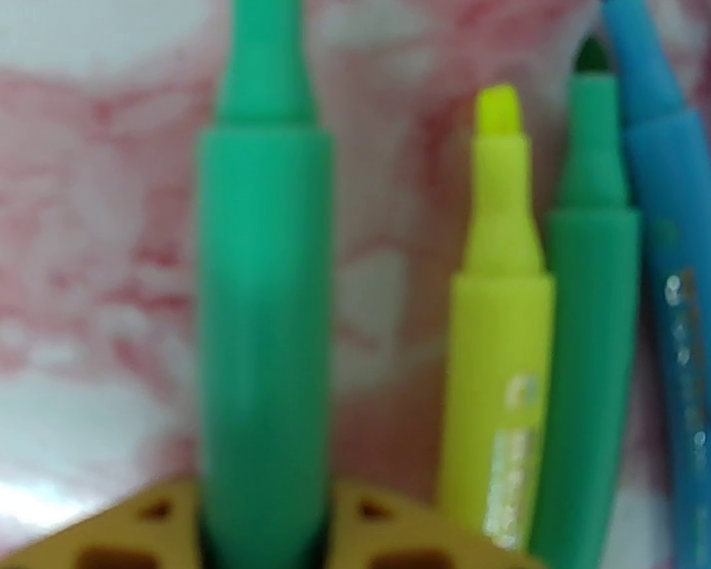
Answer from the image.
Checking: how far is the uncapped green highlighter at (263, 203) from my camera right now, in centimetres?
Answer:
About 6.4 centimetres
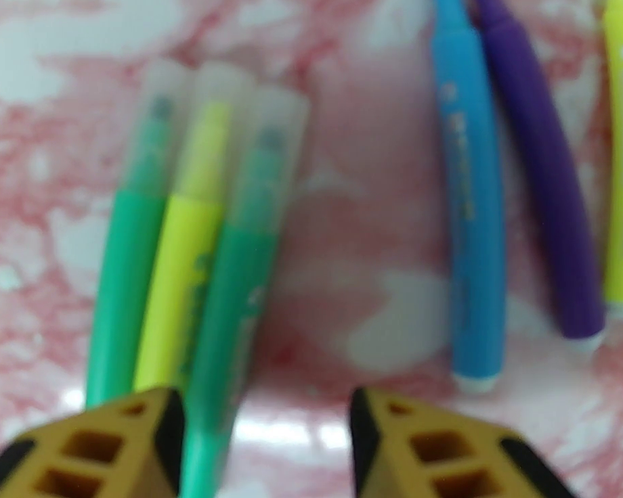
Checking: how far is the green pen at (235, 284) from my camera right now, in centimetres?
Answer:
About 11.1 centimetres
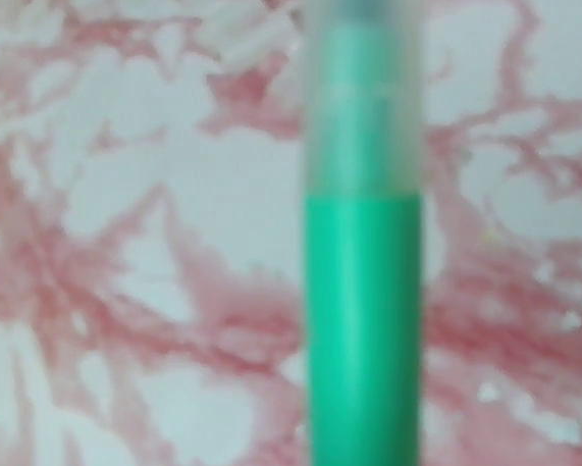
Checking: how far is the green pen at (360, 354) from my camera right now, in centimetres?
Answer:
About 7.8 centimetres
